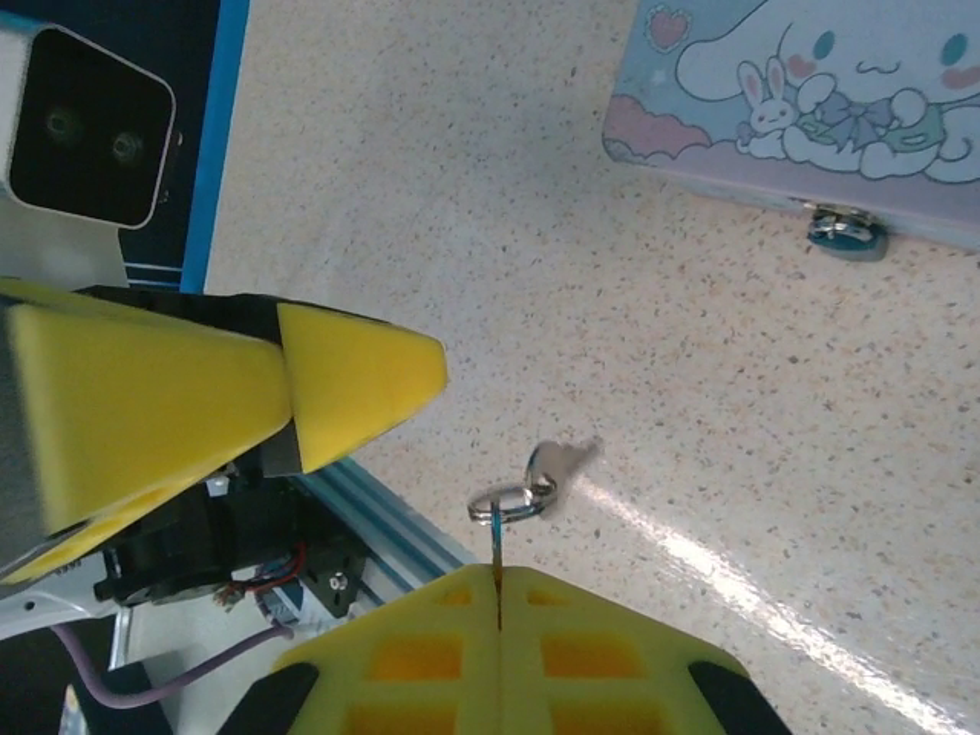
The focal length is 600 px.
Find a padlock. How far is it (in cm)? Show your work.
Position in the image: (849, 233)
Opposite edges: (807, 231), (886, 241)
Apparent size = sqrt((886 - 807)**2 + (241 - 231)**2) = 80 px
True size ~ 3.1 cm
Distance from the camera = focal length * true size / apparent size = 600 * 3.1 / 80 = 23.2 cm
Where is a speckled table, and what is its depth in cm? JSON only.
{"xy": [460, 184], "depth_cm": 39.0}
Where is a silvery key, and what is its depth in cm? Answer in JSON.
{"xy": [559, 464], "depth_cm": 34.5}
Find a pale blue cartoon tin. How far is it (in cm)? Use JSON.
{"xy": [797, 92], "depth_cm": 19.2}
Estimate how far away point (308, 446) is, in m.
0.196
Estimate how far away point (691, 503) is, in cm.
29.5
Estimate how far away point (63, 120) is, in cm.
14.7
